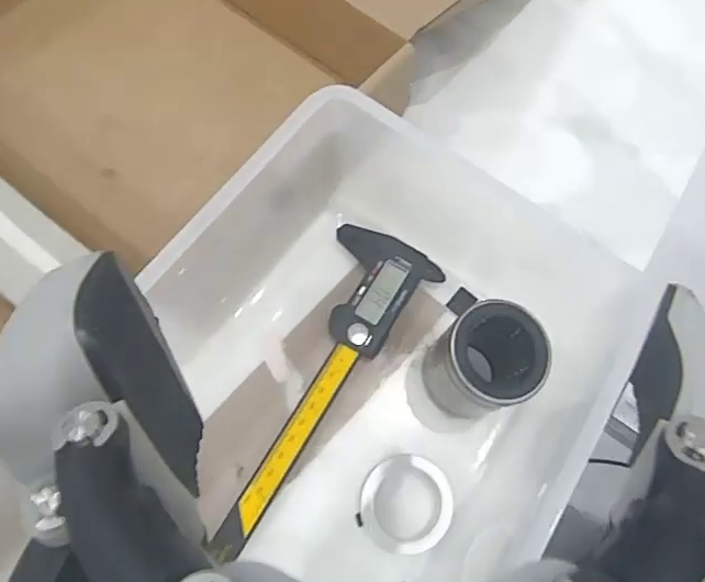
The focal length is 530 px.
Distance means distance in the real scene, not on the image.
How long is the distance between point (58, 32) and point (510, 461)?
429 mm

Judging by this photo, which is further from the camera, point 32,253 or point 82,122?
point 82,122

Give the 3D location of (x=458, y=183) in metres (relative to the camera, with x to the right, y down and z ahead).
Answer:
(0.054, -0.054, 0.262)

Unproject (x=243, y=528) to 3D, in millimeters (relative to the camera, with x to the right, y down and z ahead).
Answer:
(-55, 120, 277)

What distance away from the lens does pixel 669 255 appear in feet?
3.75

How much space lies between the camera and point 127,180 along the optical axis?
347 mm

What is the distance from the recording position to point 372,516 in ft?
0.93

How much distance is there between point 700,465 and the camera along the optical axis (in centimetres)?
7.8

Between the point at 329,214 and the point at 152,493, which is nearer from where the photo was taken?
the point at 152,493

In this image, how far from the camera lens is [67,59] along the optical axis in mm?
377

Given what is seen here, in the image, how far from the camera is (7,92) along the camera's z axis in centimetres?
36.6

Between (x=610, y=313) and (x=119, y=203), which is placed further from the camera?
(x=119, y=203)

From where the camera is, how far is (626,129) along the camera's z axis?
380 millimetres

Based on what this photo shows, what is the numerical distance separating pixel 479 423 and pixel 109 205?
0.870 ft

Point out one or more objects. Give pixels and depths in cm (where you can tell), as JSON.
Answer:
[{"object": "white ring", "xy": [409, 503]}, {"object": "yellow-and-black caliper", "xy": [331, 379], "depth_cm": 30.2}, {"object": "black cylindrical sleeve", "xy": [491, 354], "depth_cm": 26.9}]

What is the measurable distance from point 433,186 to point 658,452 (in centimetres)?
21.4

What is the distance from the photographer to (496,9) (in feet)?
1.36

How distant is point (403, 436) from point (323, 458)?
46 millimetres
